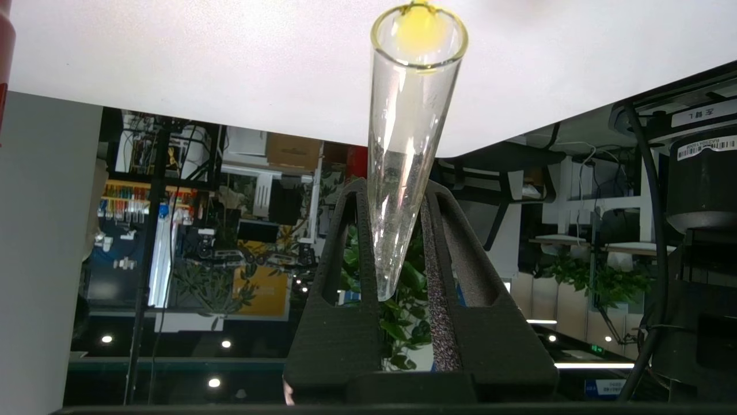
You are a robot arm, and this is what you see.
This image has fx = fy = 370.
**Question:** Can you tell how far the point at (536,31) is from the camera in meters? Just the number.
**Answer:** 0.195

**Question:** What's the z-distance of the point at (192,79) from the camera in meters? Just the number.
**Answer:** 0.322

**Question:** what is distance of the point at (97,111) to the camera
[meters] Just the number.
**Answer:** 0.798

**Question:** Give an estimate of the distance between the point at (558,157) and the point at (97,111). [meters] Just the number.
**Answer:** 1.970

